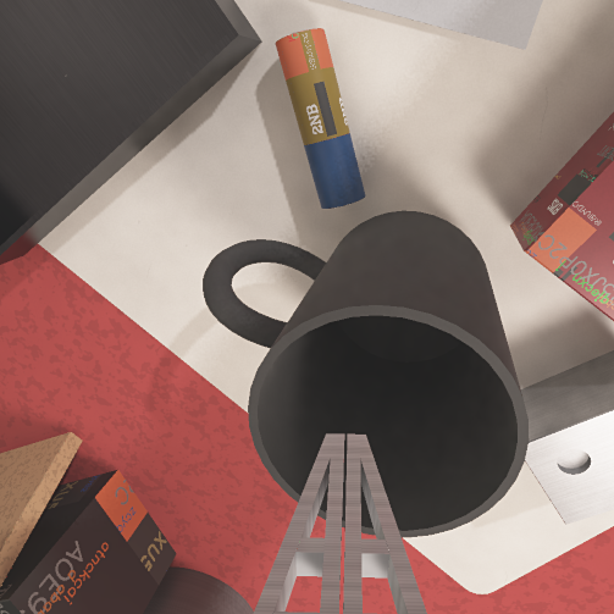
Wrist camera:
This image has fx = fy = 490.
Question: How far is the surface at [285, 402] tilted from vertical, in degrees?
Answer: 0

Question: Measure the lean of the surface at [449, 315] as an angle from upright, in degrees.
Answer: 1

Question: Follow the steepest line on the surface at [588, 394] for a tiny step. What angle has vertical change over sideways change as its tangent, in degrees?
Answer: 90

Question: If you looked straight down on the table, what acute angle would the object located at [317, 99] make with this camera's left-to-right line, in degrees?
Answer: 73

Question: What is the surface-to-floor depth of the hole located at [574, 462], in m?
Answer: 0.004

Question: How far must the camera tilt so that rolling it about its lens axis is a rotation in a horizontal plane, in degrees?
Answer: 28

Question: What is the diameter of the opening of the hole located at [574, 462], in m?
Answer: 0.015

